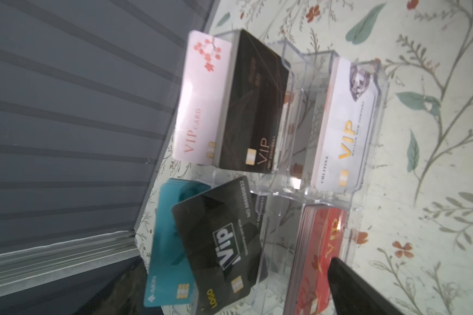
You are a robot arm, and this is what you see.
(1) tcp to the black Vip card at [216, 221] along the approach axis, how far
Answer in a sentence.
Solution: The remaining forward travel before the fingers are even with the black Vip card at [216, 221] is 1.4 inches.
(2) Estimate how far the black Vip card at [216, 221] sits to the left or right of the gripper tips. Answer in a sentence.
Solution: The side offset from the fingertips to the black Vip card at [216, 221] works out to 0.5 inches to the left.
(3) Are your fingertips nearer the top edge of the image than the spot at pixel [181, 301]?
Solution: Yes.
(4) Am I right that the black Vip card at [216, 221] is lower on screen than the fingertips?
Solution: No.
